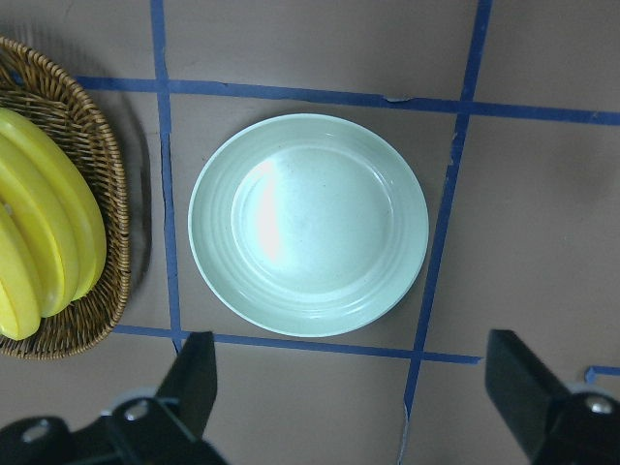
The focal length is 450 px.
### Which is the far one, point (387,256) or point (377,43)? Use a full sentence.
When point (387,256) and point (377,43) are compared by camera distance, the farther is point (387,256).

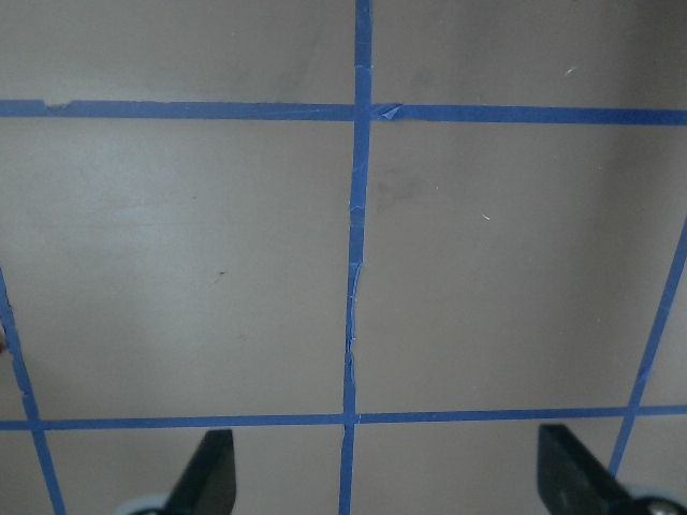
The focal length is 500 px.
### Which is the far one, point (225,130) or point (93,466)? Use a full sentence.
When point (225,130) and point (93,466) are compared by camera distance, the farther is point (93,466).

